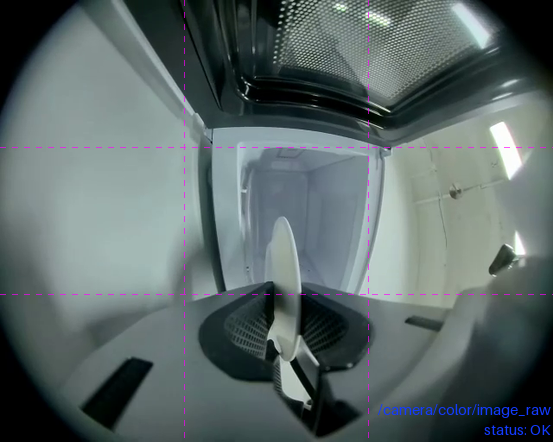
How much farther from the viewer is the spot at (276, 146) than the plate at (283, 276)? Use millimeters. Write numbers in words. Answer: Fifty-five millimetres
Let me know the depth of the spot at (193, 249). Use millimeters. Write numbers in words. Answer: One hundred thirty-one millimetres
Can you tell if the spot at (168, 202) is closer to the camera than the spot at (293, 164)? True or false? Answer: True
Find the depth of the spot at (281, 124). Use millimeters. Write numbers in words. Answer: One hundred twenty-one millimetres
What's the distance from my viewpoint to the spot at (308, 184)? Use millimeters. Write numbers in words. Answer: Four hundred ten millimetres
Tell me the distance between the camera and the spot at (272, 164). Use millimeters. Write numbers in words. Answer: Three hundred fifty-nine millimetres
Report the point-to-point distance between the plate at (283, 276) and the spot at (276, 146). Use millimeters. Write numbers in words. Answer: One hundred fifty millimetres
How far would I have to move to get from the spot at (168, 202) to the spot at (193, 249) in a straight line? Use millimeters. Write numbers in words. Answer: Sixty-four millimetres
